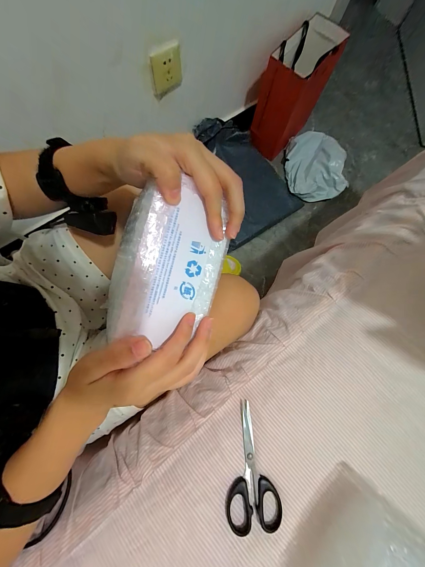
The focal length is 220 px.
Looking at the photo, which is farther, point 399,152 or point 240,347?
point 399,152

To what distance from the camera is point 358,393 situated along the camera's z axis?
0.30 metres

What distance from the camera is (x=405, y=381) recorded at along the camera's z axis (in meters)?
0.30

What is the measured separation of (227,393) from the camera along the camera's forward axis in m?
0.31

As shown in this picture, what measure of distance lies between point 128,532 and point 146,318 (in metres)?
0.28

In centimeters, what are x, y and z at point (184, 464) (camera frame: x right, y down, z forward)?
(-3.5, 22.7, 27.8)

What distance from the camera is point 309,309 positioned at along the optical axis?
1.139 ft

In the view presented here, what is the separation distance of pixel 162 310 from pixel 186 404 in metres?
0.20

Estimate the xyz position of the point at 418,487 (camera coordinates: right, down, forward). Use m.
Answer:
(0.246, 0.244, 0.264)

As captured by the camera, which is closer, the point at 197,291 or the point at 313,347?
the point at 197,291

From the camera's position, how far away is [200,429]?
0.962ft

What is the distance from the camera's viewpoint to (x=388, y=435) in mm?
281

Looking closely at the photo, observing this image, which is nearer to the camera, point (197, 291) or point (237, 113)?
point (197, 291)

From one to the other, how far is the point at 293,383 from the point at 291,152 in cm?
96.2

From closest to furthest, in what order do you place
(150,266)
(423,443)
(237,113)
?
1. (150,266)
2. (423,443)
3. (237,113)

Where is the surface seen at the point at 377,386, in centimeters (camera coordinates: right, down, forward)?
(22.3, 13.9, 29.8)

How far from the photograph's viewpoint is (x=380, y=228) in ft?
1.33

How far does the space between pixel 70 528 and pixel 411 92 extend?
5.355 feet

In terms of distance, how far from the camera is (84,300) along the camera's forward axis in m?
0.40

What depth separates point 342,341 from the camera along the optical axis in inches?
12.47

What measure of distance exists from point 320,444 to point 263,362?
119mm

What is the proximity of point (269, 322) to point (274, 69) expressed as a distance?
2.743 feet

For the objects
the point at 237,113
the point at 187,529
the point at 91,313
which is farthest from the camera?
the point at 237,113
